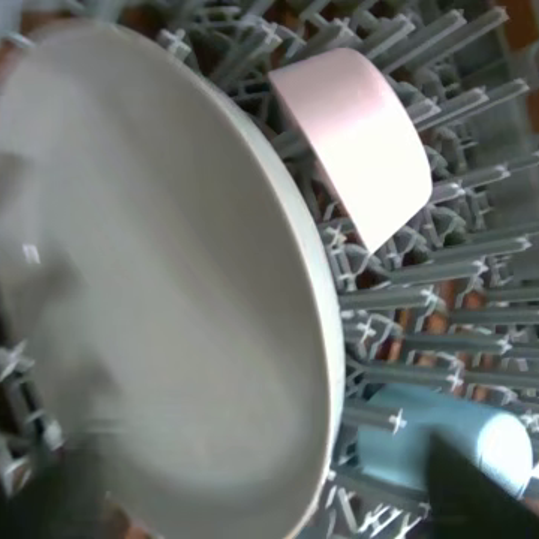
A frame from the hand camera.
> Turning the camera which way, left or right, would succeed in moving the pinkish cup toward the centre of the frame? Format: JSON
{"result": "right"}
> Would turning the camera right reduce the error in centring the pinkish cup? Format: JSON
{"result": "yes"}
